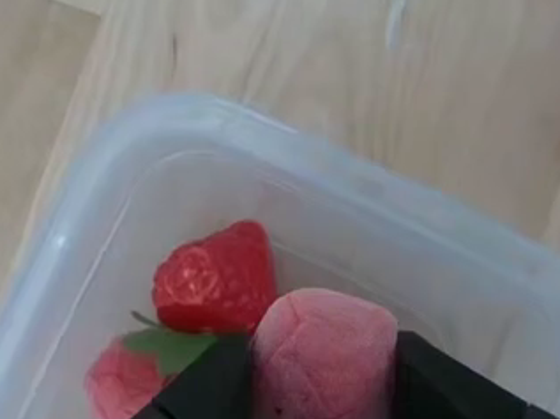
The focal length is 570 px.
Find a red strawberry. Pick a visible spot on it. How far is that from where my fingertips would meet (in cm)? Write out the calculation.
Where the fingertips would meet: pixel (329, 363), depth ≈ 11.0 cm
Red strawberry: pixel (214, 278), depth ≈ 13.6 cm
Ahead = object depth - fingertip depth = 13.6 - 11.0 = 2.6 cm
Right of the fingertips ≈ -2.5 cm
Down from the fingertips ≈ -1.6 cm
Straight-line distance = √(ahead² + right² + down²) = √(2.6² + (-2.5)² + (-1.6)²) = 3.9 cm
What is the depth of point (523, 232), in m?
0.16
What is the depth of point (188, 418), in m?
0.07
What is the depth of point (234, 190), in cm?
16.4
